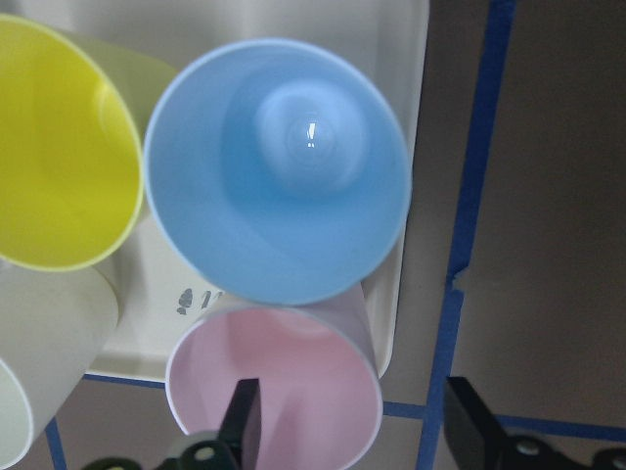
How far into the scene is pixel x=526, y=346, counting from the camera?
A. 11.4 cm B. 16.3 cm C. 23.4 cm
C
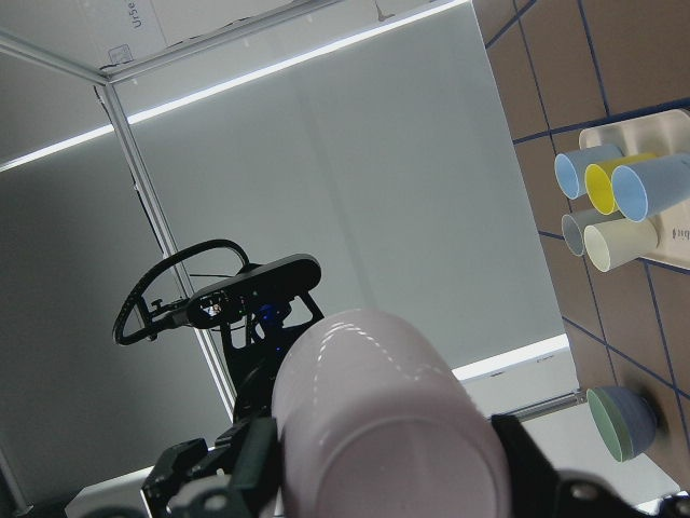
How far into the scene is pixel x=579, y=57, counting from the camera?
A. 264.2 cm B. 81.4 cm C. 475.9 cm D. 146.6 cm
B
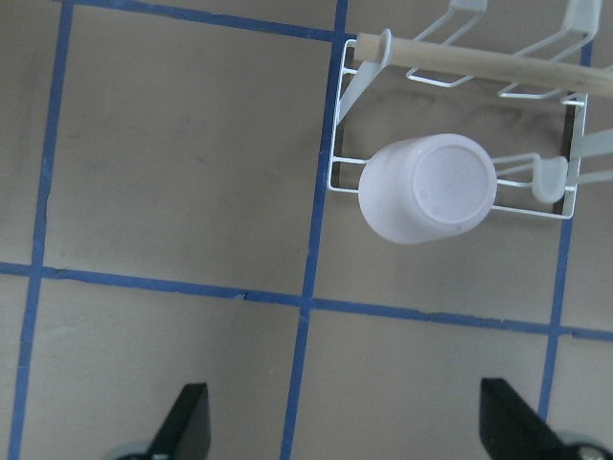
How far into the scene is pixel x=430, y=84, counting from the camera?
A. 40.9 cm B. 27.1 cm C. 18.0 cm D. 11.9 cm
A
